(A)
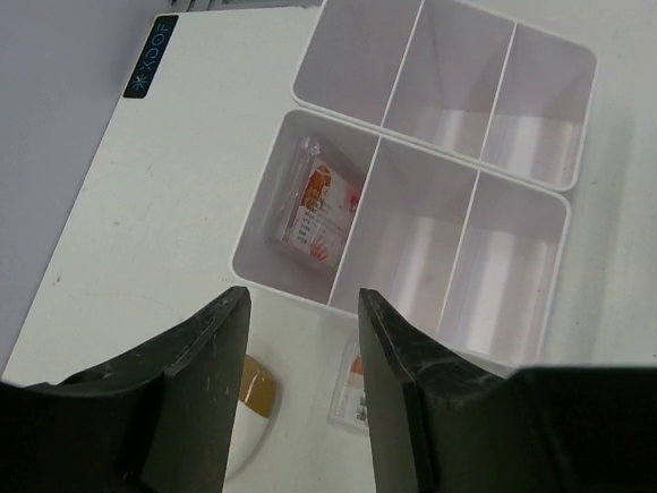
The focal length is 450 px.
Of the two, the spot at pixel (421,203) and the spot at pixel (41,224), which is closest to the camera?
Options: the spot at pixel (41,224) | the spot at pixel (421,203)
the spot at pixel (421,203)
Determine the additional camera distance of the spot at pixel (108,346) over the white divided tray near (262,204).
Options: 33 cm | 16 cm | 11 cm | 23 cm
16 cm
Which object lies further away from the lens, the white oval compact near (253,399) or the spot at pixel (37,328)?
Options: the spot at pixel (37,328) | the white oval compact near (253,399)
the spot at pixel (37,328)
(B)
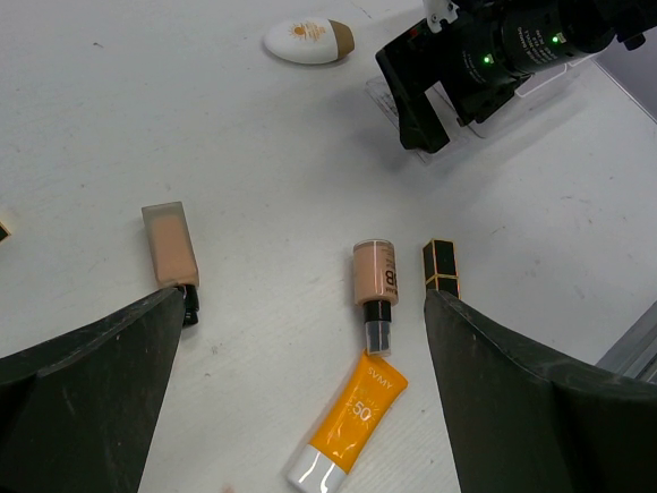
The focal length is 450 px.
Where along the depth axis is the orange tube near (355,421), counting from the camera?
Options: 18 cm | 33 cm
33 cm
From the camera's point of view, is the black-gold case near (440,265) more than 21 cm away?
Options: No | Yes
Yes
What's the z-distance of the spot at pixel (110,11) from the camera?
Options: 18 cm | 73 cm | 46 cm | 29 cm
46 cm
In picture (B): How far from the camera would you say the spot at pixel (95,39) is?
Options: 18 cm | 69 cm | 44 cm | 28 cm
44 cm
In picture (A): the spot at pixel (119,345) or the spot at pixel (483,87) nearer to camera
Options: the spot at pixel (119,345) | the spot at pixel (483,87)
the spot at pixel (483,87)
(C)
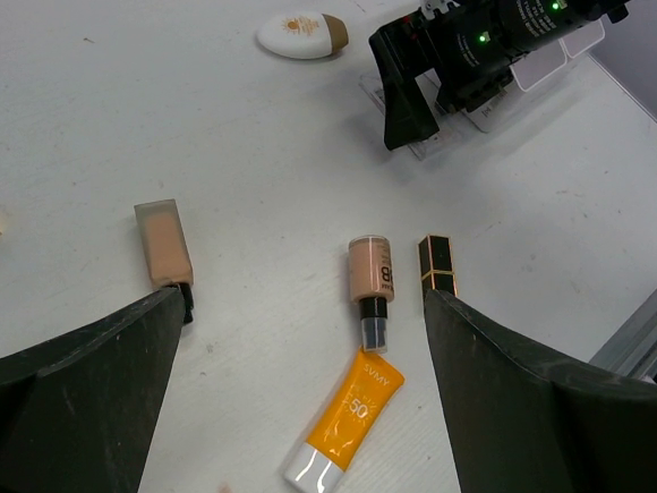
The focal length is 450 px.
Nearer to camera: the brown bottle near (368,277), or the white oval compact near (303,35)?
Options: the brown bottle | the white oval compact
the brown bottle
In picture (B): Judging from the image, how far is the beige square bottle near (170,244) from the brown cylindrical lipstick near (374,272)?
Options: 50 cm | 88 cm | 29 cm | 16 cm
16 cm
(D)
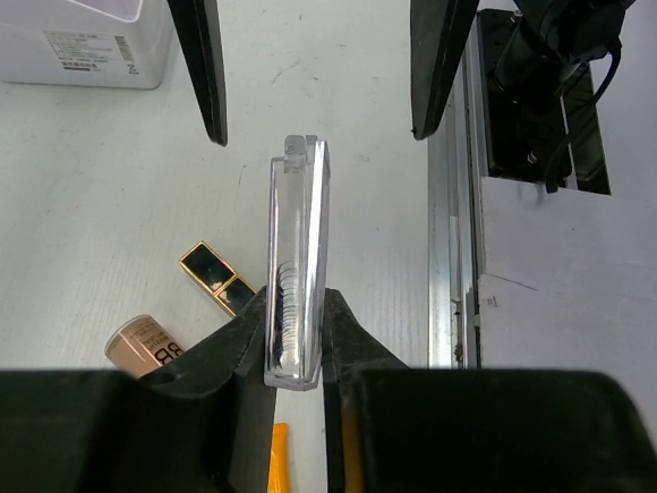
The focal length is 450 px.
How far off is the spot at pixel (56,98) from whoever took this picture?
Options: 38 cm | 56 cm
38 cm
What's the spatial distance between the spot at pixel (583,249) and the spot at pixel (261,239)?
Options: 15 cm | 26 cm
26 cm
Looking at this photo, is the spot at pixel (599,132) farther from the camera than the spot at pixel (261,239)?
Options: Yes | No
Yes
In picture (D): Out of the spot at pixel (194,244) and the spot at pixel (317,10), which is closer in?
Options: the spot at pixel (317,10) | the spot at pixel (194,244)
the spot at pixel (194,244)
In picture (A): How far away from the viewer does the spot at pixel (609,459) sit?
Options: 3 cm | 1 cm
3 cm
